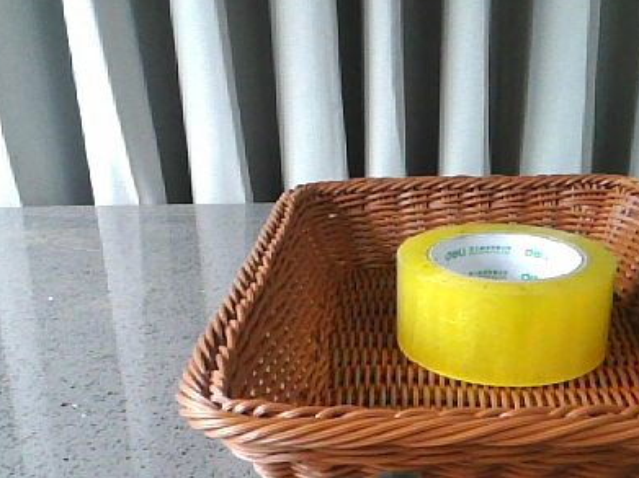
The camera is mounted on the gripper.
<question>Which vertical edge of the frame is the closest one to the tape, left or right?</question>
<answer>right</answer>
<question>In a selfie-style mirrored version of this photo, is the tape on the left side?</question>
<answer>yes</answer>
